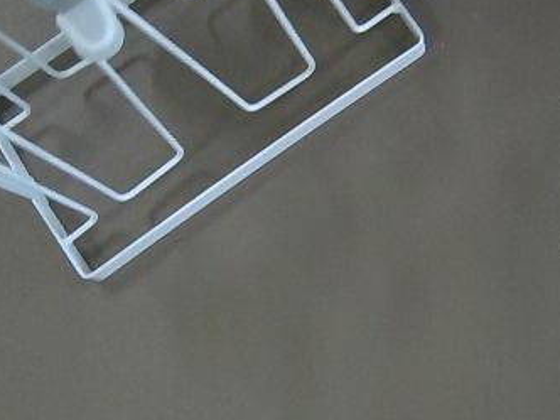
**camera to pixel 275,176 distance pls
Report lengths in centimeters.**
43.7 cm

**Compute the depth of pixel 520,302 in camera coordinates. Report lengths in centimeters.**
39.1 cm

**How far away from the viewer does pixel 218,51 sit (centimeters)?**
45.8 cm

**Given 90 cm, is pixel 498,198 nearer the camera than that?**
yes

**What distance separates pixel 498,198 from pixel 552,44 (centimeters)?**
8.7 cm

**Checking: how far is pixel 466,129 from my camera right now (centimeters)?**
41.5 cm

